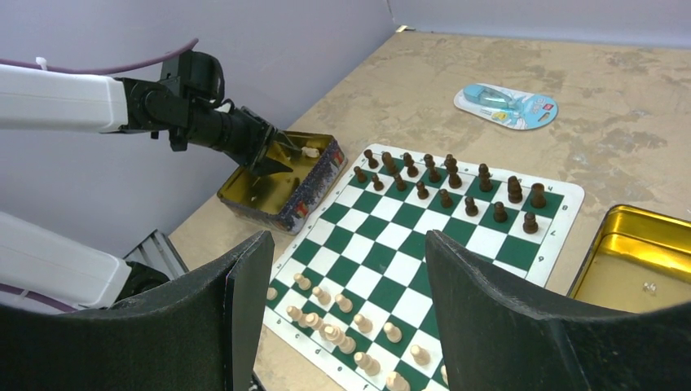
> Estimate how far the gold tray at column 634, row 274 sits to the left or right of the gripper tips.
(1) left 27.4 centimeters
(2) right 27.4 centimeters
(2) right 27.4 centimeters
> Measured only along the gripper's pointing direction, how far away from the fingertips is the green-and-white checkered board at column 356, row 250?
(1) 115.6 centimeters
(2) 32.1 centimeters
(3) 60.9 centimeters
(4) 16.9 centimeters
(4) 16.9 centimeters
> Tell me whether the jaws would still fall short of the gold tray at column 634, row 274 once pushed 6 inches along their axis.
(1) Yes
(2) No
(2) No
